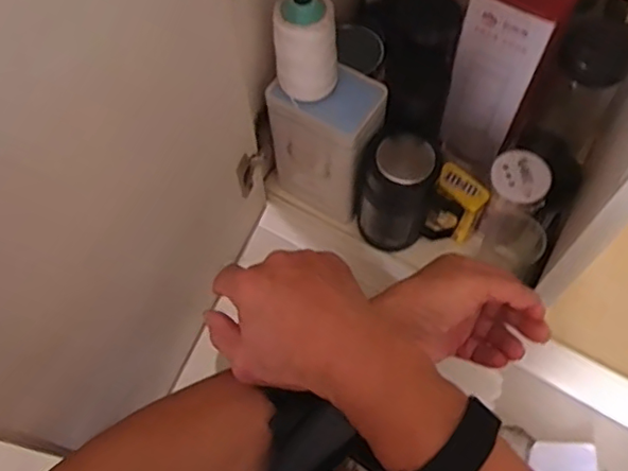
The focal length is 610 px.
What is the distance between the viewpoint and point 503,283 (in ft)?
1.42

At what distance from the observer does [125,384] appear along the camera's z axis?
0.46 metres

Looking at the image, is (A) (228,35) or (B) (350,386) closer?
(B) (350,386)

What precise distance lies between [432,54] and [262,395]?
40.5 cm

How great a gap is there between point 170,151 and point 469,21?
304mm

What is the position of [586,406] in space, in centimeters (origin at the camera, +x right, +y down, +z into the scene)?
(32.6, 20.6, 73.0)

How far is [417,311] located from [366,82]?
254mm

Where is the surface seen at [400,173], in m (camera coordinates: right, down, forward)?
(0.084, -0.061, 0.594)

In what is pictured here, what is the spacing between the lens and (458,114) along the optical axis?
0.65m

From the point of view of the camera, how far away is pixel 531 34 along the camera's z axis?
549 mm

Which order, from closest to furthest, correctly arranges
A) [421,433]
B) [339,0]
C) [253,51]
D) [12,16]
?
[12,16] < [421,433] < [253,51] < [339,0]

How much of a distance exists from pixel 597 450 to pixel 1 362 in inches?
26.21

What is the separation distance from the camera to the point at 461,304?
42.8 centimetres

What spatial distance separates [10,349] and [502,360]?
0.34 metres

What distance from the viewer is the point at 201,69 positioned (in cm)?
48.5

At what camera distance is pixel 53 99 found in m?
0.34

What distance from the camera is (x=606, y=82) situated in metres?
0.59

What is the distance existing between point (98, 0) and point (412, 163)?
13.84 inches

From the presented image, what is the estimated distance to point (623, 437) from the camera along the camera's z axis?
0.72 meters

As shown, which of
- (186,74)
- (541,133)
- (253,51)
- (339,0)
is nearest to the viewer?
(186,74)

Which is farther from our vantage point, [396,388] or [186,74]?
[186,74]

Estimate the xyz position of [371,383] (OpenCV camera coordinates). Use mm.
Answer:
(33, 83, 342)

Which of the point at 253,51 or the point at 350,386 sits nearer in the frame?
the point at 350,386
